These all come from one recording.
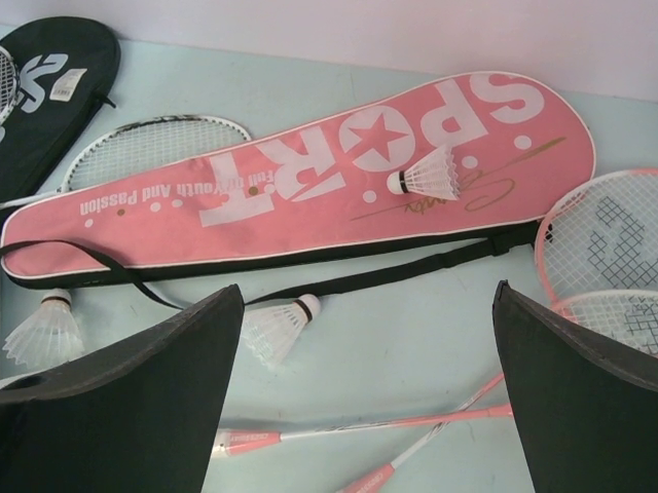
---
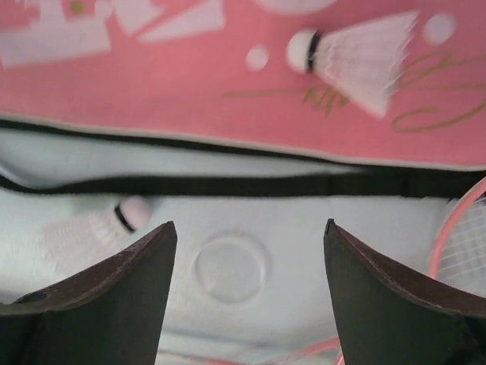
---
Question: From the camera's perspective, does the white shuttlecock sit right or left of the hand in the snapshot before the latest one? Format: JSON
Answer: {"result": "left"}

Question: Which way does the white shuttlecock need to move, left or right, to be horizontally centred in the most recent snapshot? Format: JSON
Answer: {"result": "left"}

